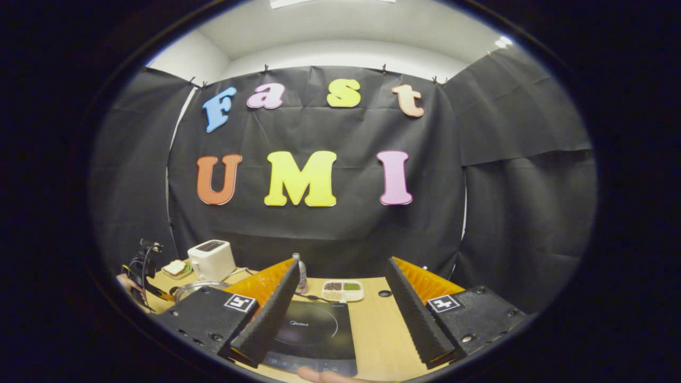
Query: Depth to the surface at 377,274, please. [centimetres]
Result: 83.7 centimetres, roughly.
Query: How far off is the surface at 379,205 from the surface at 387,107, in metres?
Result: I'd say 0.645 metres.
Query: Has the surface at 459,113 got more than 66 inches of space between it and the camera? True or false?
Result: False.
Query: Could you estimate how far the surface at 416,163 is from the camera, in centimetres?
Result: 84.7 centimetres from the camera.
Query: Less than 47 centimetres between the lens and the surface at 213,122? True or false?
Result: False.
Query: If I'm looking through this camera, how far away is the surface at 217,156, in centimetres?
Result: Its depth is about 76.4 centimetres.
